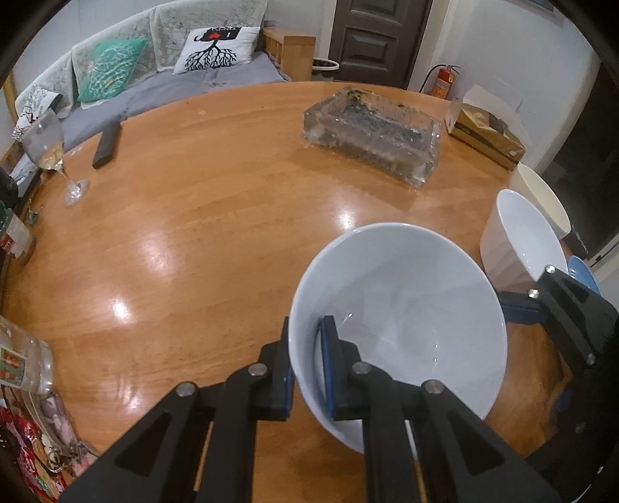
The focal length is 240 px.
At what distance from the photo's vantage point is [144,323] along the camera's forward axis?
0.14 m

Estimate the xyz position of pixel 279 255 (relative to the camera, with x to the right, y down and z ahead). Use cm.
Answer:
(-2.2, -0.5, 17.7)

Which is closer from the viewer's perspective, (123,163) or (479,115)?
(123,163)

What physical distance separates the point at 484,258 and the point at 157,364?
0.28m

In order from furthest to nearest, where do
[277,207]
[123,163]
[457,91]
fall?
[457,91], [123,163], [277,207]

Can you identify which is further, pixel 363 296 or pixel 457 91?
pixel 457 91

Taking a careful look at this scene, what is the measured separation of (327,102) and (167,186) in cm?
20.5

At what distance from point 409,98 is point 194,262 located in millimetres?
541

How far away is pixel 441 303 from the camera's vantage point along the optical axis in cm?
13.3

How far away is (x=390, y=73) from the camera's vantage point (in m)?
1.52

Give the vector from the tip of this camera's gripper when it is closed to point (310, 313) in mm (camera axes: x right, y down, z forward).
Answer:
(1, -10, -21)

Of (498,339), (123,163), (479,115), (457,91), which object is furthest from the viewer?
(457,91)

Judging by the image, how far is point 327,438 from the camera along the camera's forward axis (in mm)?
116

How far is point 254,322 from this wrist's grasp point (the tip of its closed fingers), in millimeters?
41

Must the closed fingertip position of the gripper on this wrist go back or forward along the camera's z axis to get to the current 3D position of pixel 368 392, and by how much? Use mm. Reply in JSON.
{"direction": "back", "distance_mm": 64}

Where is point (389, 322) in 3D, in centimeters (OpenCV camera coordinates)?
(5.3, 4.0, 14.6)

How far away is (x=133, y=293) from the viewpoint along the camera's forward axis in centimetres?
14.9

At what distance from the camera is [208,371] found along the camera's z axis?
5.14 inches

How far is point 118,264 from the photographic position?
15.8cm

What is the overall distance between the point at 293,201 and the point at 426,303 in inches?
5.43

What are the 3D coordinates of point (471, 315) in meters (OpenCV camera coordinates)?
(0.099, 0.033, 0.117)

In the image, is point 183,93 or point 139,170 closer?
point 139,170

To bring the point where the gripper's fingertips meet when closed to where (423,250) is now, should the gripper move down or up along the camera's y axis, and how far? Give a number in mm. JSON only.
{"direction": "up", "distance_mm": 41}

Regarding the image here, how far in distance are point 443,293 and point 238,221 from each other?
6.47 inches

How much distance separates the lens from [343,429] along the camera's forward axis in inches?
2.85

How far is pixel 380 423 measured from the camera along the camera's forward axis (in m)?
0.05

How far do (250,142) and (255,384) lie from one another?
0.26 metres
